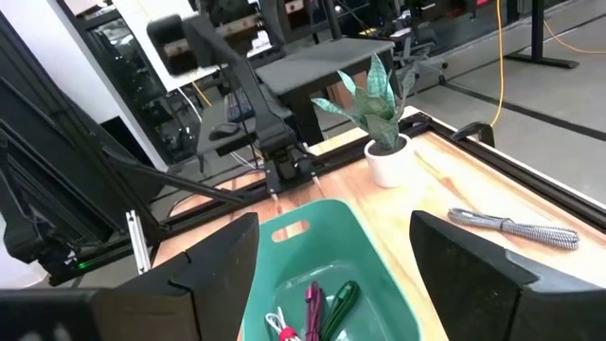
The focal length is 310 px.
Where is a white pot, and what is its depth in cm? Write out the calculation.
Location: (388, 166)
Endpoints: (369, 166), (413, 156)
Size in pixels = sqrt((413 - 369)^2 + (166 - 156)^2) = 45 px
Real size ≈ 8.7 cm
Distance = focal length * real size / size in pixels = 310 * 8.7 / 45 = 59.9 cm
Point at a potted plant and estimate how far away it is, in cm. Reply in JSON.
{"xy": [375, 115], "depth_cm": 54.5}
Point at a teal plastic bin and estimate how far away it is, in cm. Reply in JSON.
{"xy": [329, 256], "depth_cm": 49.5}
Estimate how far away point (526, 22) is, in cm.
378.5
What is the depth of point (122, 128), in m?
3.239
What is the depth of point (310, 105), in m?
1.082
